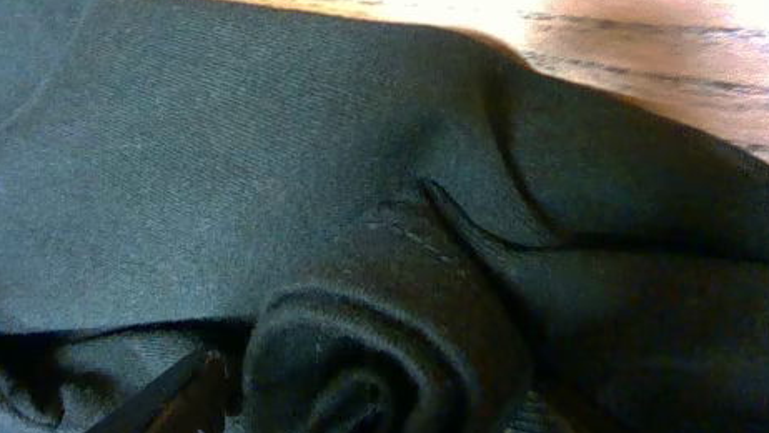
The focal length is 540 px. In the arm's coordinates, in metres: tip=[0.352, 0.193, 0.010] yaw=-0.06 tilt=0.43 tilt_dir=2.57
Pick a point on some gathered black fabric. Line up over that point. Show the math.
Gathered black fabric: at (155, 174)
Where the gripper would land: (358, 379)
Error right in the picture ≈ -0.047 m
Error up in the picture ≈ 0.031 m
Picture right, in the arm's axes = (cos(yaw), sin(yaw)) = (cos(-0.06), sin(-0.06)) = (0.998, -0.060)
Picture up, in the arm's axes = (-sin(yaw), cos(yaw)) = (0.060, 0.998)
Move = error right × picture right + error up × picture up = -0.047 × (0.998, -0.060) + 0.031 × (0.060, 0.998) = (-0.045, 0.034) m
Target = tip + move = (0.352, 0.193) + (-0.045, 0.034) = (0.307, 0.227) m
Distance to move = √((-0.045)² + 0.034²) = 0.056 m
Lined up to begin with (within 0.02 m)? 0.056 ≥ 0.02, so no
